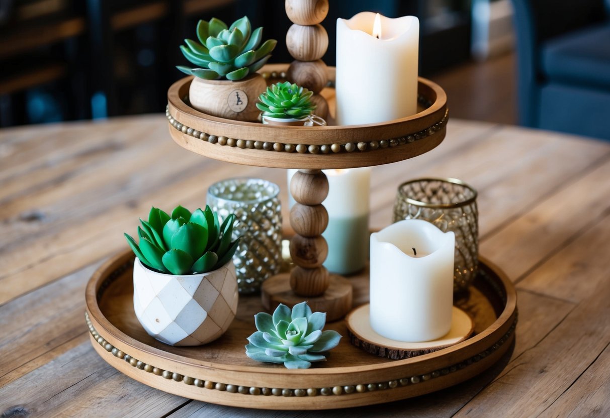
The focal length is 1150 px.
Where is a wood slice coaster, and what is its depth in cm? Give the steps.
Location: (403, 347)
Opposite edges: (350, 336), (472, 332)
Size in the image = √((472 - 350)² + (336 - 332)²) = 122 px
Real size ≈ 10.6 cm
Distance from the camera = focal length · real size / size in the image = 1150 · 10.6 / 122 = 99.9 cm
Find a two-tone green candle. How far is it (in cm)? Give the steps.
Location: (346, 218)
Opposite edges: (345, 169), (346, 273)
Size in the image = √((346 - 345)² + (273 - 169)²) = 104 px
Real size ≈ 10.4 cm
Distance from the camera = focal length · real size / size in the image = 1150 · 10.4 / 104 = 115.0 cm
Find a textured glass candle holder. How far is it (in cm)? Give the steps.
Location: (251, 226)
Opposite edges: (240, 178), (258, 290)
Size in the image = √((258 - 240)² + (290 - 178)²) = 113 px
Real size ≈ 11.0 cm
Distance from the camera = focal length · real size / size in the image = 1150 · 11.0 / 113 = 111.9 cm
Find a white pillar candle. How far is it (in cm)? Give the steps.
Location: (412, 281)
Opposite edges: (410, 341), (413, 219)
Size in the image = √((413 - 410)² + (341 - 219)²) = 122 px
Real size ≈ 10.5 cm
Distance from the camera = focal length · real size / size in the image = 1150 · 10.5 / 122 = 99.0 cm
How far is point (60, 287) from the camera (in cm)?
115.1
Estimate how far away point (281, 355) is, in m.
0.948
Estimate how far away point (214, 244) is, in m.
0.993
